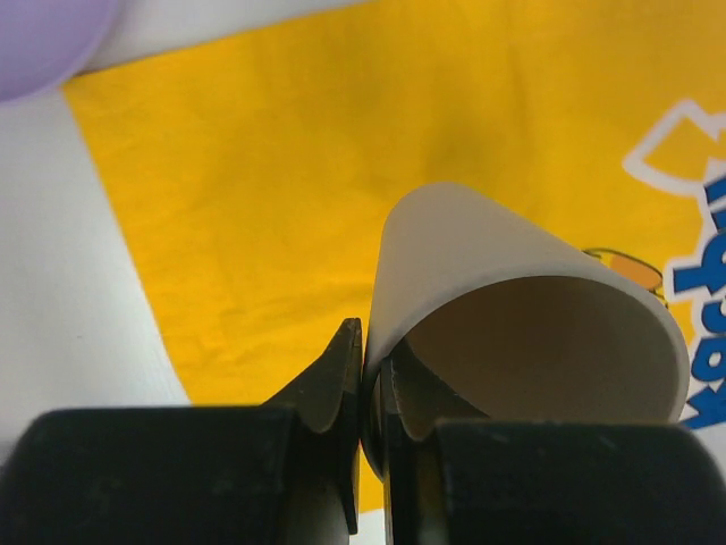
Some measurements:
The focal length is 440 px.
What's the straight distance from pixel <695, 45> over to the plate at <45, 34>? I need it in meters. 0.404 m
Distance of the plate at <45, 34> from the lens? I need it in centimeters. 25.3 cm
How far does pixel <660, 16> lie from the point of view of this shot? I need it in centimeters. 28.1 cm
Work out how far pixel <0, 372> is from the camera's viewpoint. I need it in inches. 12.6 in
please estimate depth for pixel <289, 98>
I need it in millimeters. 278 mm
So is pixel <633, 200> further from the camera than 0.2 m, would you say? yes
